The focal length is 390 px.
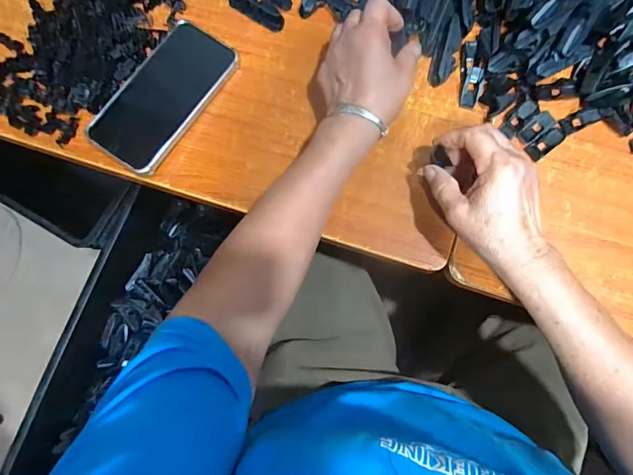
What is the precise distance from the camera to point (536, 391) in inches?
17.50

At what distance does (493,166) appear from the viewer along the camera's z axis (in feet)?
0.984

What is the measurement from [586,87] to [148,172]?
460 millimetres

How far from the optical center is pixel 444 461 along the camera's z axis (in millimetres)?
250

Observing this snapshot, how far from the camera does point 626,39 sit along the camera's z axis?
0.378m

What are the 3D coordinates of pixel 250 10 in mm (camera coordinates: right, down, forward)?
(-72, -253, 456)

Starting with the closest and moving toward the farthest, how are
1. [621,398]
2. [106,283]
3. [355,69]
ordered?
[621,398] < [355,69] < [106,283]

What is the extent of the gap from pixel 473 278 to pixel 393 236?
0.291ft

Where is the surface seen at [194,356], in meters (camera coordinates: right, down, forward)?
(-0.081, 0.080, 0.266)

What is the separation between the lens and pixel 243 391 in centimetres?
27.9

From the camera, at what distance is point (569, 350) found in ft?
0.926

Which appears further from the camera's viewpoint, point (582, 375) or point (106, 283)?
point (106, 283)

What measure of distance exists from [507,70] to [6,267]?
4.110 ft

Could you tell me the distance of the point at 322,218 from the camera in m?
0.340

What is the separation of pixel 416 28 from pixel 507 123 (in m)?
0.138

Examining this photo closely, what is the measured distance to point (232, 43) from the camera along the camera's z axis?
1.491ft

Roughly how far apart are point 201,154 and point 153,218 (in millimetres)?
427

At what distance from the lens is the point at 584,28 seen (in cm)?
37.2

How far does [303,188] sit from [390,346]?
1.052 feet

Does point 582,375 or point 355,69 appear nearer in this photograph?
point 582,375

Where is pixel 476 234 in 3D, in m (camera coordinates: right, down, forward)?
(0.133, -0.002, 0.311)

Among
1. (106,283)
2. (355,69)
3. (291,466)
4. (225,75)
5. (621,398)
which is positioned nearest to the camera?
(291,466)

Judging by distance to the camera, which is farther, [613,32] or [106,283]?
[106,283]
